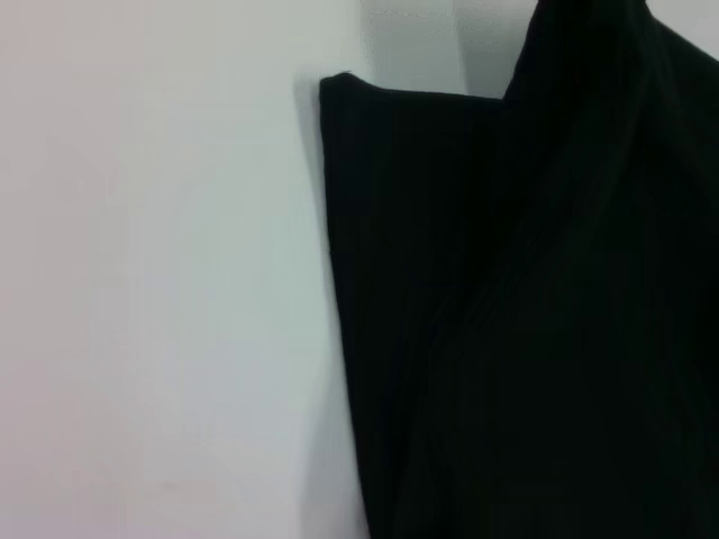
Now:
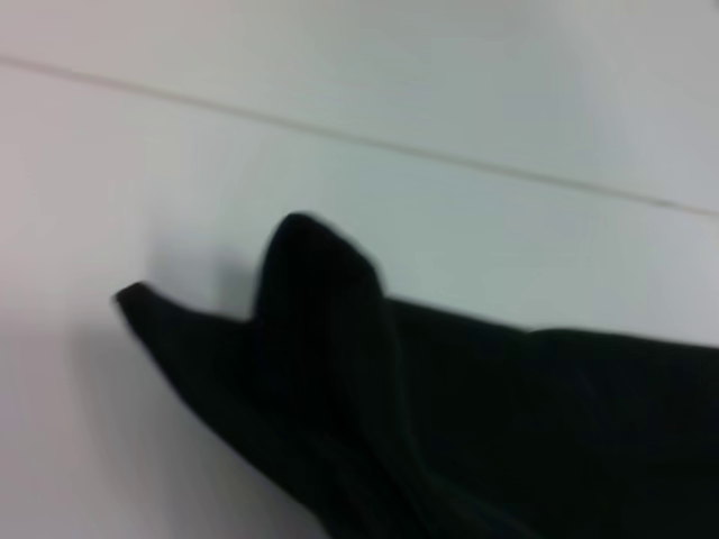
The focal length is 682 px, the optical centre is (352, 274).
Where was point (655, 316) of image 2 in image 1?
out of view
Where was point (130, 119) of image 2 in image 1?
out of view
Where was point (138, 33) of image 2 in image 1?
out of view
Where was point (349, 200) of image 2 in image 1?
out of view
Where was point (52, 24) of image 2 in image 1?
out of view
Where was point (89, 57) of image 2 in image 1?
out of view
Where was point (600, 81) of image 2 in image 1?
out of view
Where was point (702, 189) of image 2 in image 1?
out of view
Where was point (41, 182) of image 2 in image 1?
out of view
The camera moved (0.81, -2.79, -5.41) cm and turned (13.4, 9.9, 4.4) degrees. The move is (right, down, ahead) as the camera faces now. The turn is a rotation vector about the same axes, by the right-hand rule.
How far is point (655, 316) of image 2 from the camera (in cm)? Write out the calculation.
In image 1: out of view, so can't triangulate
Depth by eye ≈ 47.8 cm
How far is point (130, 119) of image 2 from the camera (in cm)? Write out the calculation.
In image 1: out of view, so can't triangulate
Depth by eye ≈ 33.4 cm
